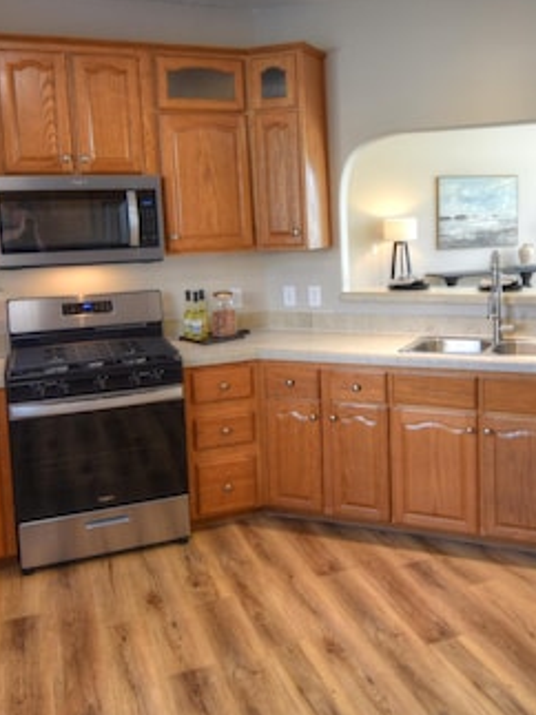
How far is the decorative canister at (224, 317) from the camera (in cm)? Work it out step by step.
Opposite edges: (221, 289), (224, 338)
Real size: about 25.2 cm
Apparent size = sqrt((224 - 221)^2 + (338 - 289)^2) = 49 px
Focal length: about 740 px
Depth = focal length * real size / apparent size = 740 * 25.2 / 49 = 380.6 cm
